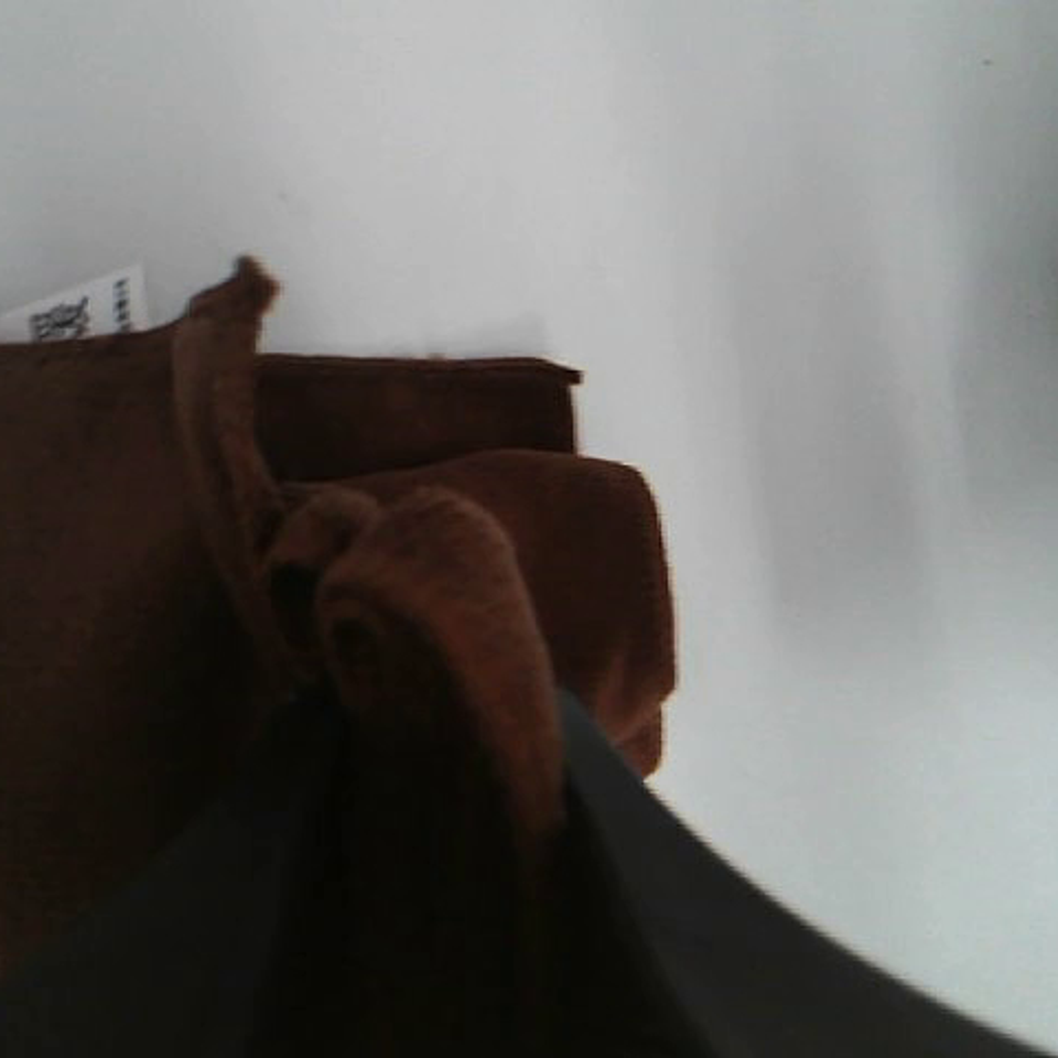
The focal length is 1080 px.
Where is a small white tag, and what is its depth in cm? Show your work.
Pixel: (104, 307)
Opposite edges: (2, 315), (144, 296)
Size in the image = sqrt((144 - 2)^2 + (315 - 296)^2) = 143 px
True size ≈ 2.8 cm
Distance = focal length * true size / size in the image = 1080 * 2.8 / 143 = 21.1 cm
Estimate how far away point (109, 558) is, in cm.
18.4
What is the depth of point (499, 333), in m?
0.264
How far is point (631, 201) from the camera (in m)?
0.283
